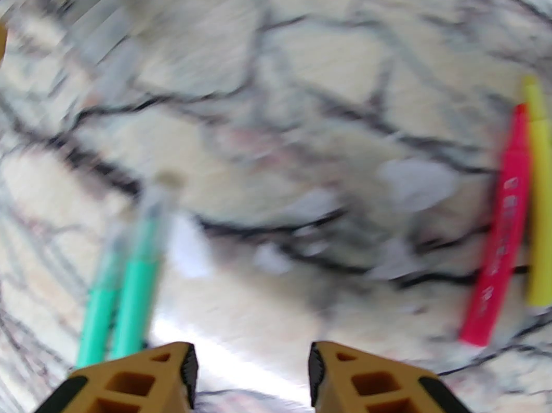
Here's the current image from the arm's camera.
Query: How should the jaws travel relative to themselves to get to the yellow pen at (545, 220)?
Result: Right by 137 mm / up by 4 mm / forward by 34 mm.
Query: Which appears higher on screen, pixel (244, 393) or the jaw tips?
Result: The jaw tips.
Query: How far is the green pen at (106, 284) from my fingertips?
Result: About 99 mm.
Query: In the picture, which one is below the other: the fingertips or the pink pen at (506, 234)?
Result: The fingertips.
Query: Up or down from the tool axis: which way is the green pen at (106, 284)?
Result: Down.
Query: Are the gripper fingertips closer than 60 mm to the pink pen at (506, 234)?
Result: No.
